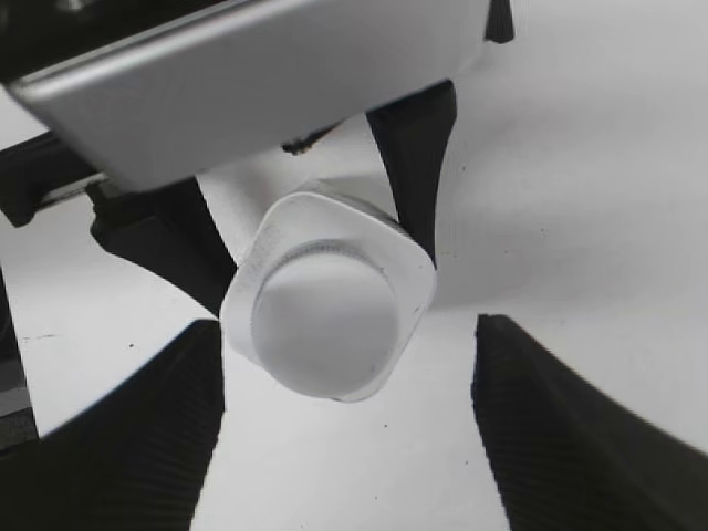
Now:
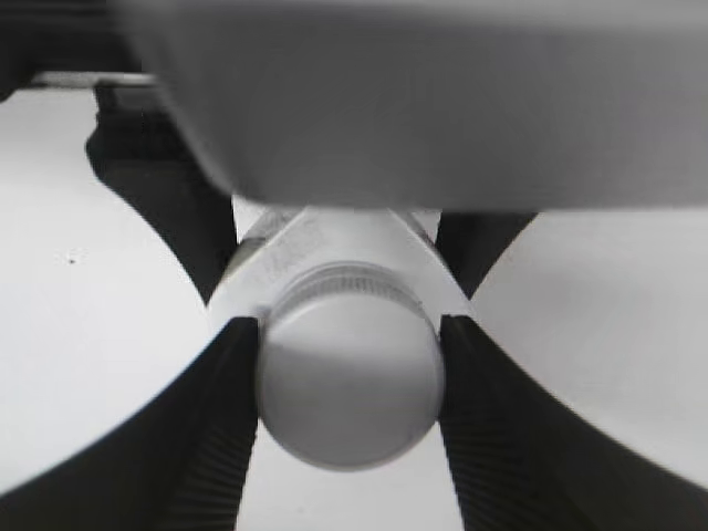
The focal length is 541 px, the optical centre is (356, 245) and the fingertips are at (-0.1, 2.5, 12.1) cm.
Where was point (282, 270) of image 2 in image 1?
[259, 269]
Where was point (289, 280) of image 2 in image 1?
[264, 273]
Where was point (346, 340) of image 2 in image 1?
[310, 283]
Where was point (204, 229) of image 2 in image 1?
[201, 264]
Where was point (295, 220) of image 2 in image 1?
[259, 231]
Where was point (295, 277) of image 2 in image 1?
[268, 268]
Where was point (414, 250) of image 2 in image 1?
[354, 219]
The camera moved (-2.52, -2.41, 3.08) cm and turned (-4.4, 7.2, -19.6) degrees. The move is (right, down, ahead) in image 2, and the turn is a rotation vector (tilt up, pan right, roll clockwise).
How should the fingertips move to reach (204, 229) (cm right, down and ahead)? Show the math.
In image 1: (201, 264)
Lens distortion: small
Without the rotation = (201, 264) rotated by (4.4, -7.2, 19.6) degrees = (135, 155)
Shift in y = 155 − 229 = -74 px
Pixels from centre = 155 − 245 = -90 px
Depth = (focal length × move down − pixels from centre × move ahead) ÷ shift = (541 × (-2.41) − (-90) × 3.08) ÷ (-74) = (-1303.81 − (-277.2)) ÷ (-74) = -1026.61 ÷ (-74) = 13.9 cm
Right of the camera = (x − centre x) × depth ÷ focal length = (204 − 356) × 13.9 ÷ 541 = -3.9 cm
Down from the camera = (y − centre y) × depth ÷ focal length = (229 − 245) × 13.9 ÷ 541 = -0.4 cm
From the fingertips = (right, down, depth) − fingertips = (-3.9, -0.4, 13.9) − (-0.1, 2.5, 12.1) = (-3.8, -2.9, 1.8) cm
Would the fingertips close on that exact spot? no
